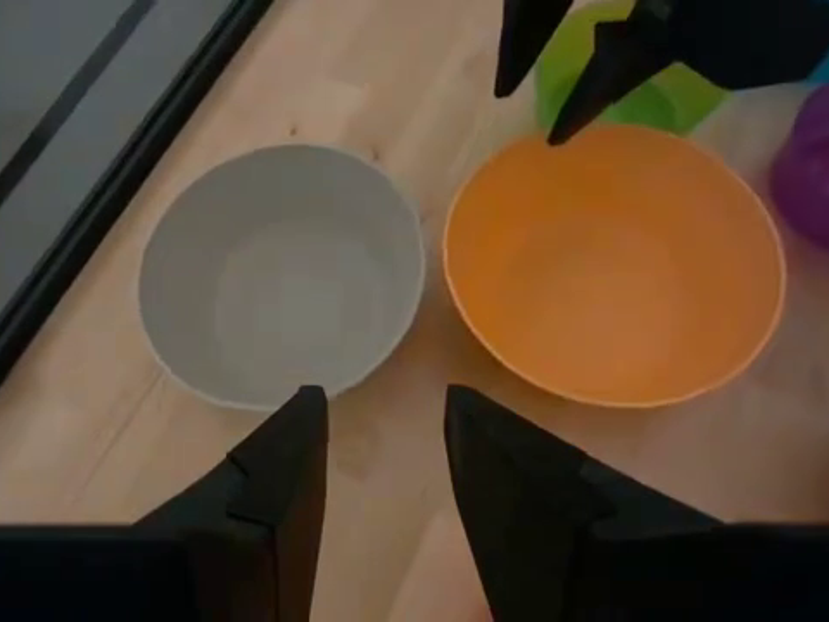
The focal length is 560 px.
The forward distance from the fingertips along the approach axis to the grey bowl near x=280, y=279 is 27 cm.
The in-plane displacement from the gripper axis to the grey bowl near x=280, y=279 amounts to 5 cm left and 5 cm down.
